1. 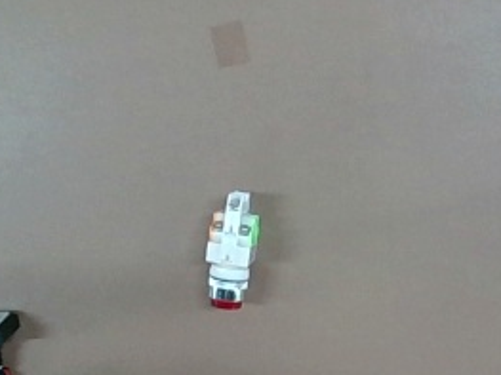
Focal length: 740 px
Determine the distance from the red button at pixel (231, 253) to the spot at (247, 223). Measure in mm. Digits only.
24
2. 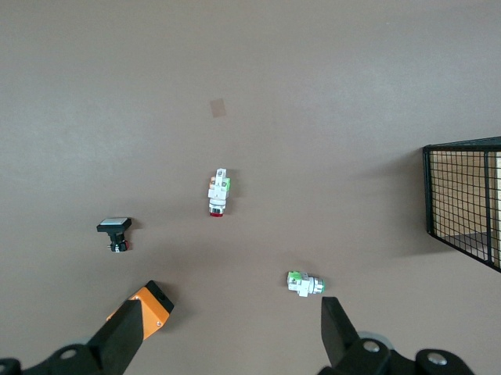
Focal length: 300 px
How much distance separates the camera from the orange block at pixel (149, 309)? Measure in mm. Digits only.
518
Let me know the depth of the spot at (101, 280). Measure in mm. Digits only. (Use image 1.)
561
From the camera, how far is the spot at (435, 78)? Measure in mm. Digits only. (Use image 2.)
494
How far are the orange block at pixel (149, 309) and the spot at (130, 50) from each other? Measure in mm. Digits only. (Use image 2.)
447
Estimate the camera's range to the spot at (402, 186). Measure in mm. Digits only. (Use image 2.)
523
